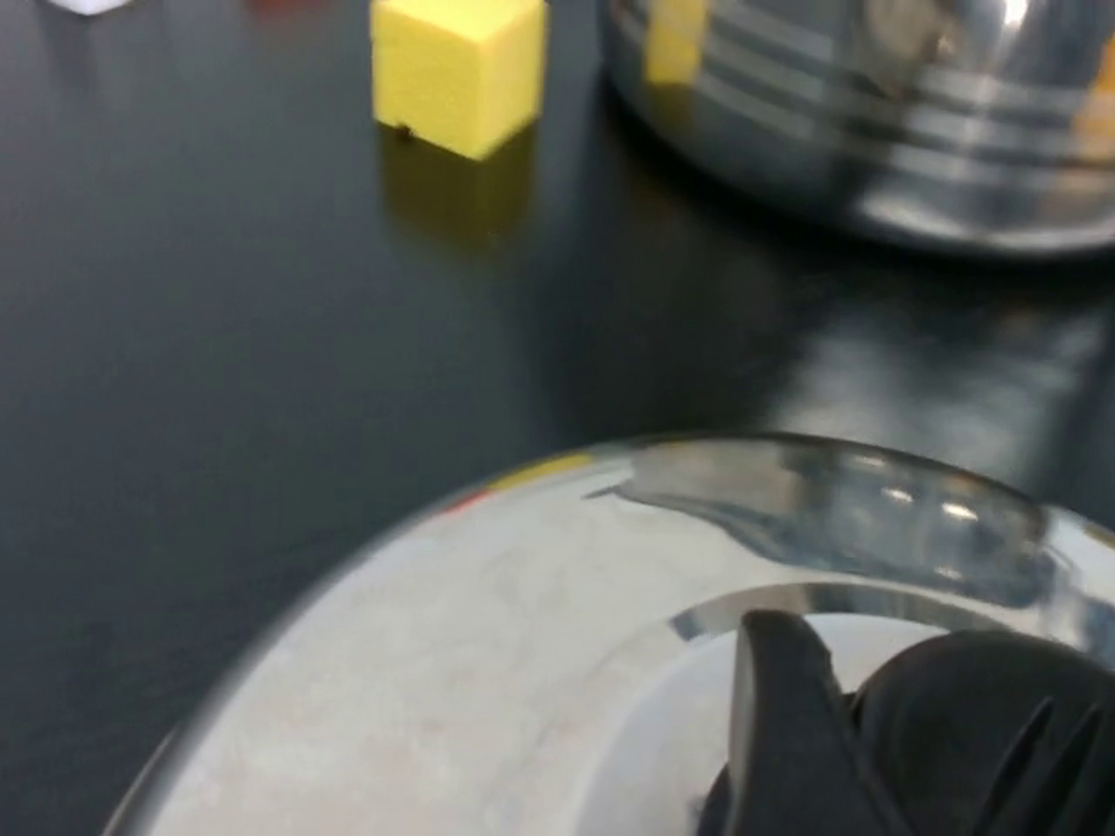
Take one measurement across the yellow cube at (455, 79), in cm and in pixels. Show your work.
True size ≈ 5.4 cm
Edges: (373, 79), (540, 79)
Apparent size = 540 − 373 = 167 px
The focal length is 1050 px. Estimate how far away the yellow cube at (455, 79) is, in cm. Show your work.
Distance = focal length × true size / apparent size = 1050 × 5.4 / 167 = 34.0 cm
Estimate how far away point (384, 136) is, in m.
0.339
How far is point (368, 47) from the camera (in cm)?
38.5
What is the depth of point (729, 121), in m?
0.308
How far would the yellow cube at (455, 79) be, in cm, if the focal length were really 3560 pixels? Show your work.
Distance = focal length × true size / apparent size = 3560 × 5.4 / 167 = 115.1 cm
